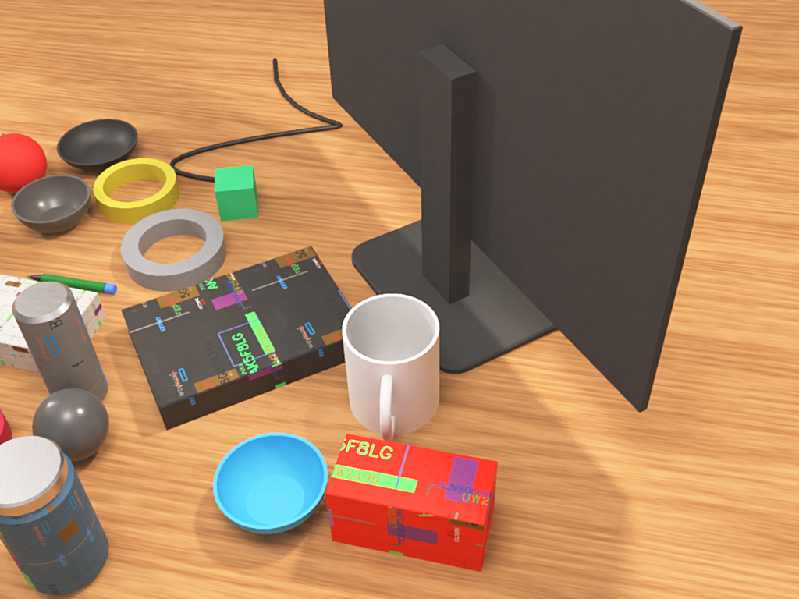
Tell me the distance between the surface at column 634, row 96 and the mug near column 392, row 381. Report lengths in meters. 0.323 meters
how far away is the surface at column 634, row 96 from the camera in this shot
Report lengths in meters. 0.627 meters
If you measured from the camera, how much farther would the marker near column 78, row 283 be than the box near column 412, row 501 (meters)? 0.283 meters
